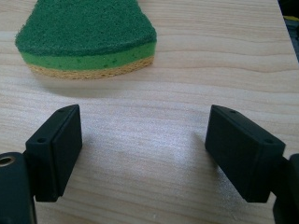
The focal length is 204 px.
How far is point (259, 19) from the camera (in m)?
0.16
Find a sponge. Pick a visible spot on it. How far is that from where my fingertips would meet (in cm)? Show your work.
Where the fingertips would meet: pixel (143, 123), depth ≈ 11.2 cm
Sponge: pixel (86, 35), depth ≈ 10.9 cm
Ahead = object depth - fingertip depth = 10.9 - 11.2 = -0.3 cm
Right of the fingertips ≈ -3.1 cm
Down from the fingertips ≈ -4.8 cm
Total distance = √(ahead² + right² + down²) = √((-0.3)² + (-3.1)² + (-4.8)²) = 5.7 cm
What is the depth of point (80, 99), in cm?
12.2
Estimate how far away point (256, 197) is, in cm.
6.8
